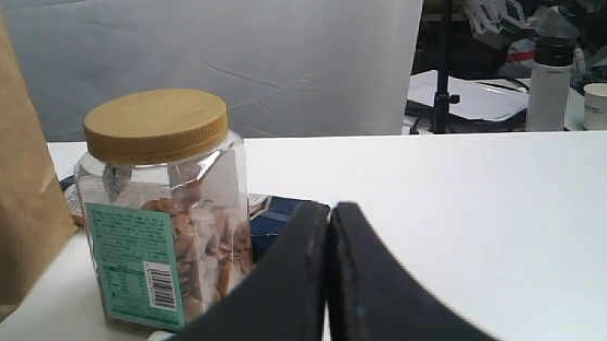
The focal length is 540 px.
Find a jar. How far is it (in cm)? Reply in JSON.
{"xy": [160, 175], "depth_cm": 35.1}
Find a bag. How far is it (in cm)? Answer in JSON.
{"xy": [21, 221], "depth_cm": 40.1}
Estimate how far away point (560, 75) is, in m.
1.030
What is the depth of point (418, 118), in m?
1.083
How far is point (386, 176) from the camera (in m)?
0.603
